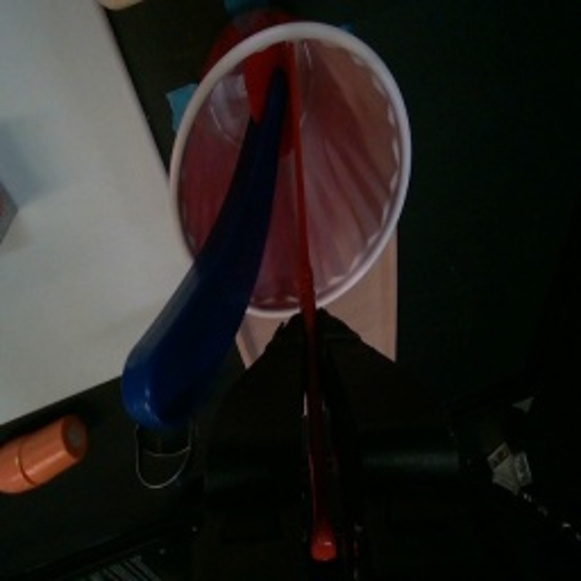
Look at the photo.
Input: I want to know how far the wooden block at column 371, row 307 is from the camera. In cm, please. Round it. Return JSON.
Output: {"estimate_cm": 35}
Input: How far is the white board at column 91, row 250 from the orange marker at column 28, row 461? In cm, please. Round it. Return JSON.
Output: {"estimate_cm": 18}
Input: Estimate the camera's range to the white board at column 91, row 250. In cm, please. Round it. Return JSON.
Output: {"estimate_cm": 26}
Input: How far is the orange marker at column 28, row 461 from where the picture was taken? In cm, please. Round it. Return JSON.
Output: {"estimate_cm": 32}
